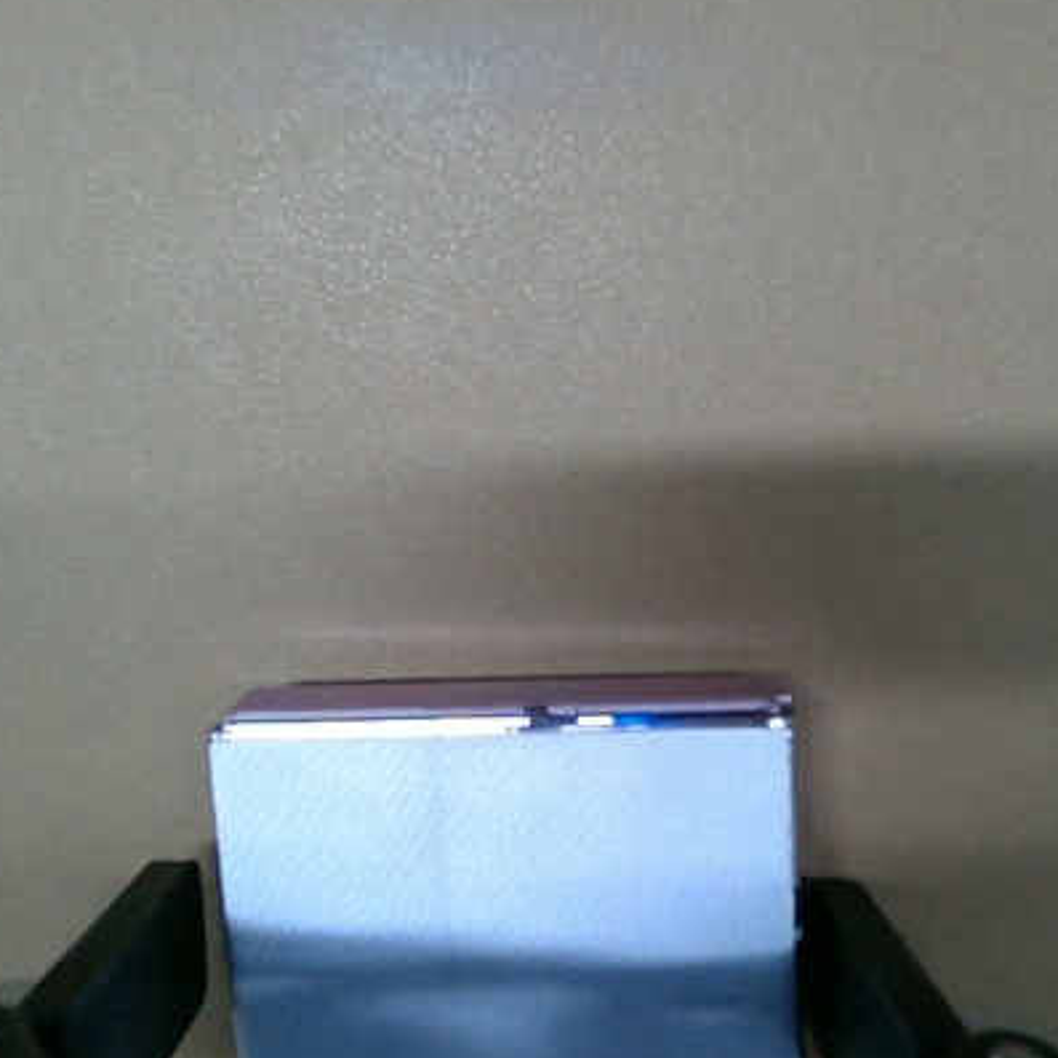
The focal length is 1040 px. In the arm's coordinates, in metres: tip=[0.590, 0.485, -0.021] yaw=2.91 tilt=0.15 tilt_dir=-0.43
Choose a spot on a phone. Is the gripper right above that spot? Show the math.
Phone: at (507, 918)
Where the gripper would land: (517, 893)
Gap right in the image ≈ 0.005 m
Gap up in the image ≈ 0.012 m, ignoring height (the point only appears below the landing spot because of the viewpoint)
Image right, in the arm's axes = (cos(yaw), sin(yaw)) = (cos(2.91), sin(2.91)) = (-0.973, 0.230)
Image up, in the arm's axes = (-sin(yaw), cos(yaw)) = (-0.230, -0.973)
Move = gap right × image right + gap up × image up = 0.005 × (-0.973, 0.230) + 0.012 × (-0.230, -0.973) = (-0.008, -0.011) m
New position = tip + move = (0.590, 0.485) + (-0.008, -0.011) = (0.582, 0.474) m
Length of the move = √((-0.008)² + (-0.011)²) = 0.014 m
Lined up (within 0.02 m)? 0.014 < 0.02, so yes
